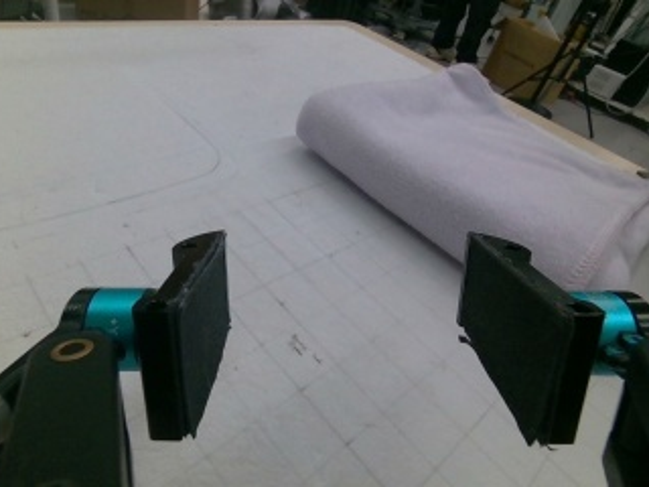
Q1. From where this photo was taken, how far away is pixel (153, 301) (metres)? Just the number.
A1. 0.073

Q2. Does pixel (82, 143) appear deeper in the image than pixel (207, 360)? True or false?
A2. True

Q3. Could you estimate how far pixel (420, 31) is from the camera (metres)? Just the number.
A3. 3.161

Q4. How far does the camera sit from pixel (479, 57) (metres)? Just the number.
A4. 2.852

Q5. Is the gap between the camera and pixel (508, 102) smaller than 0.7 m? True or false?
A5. True

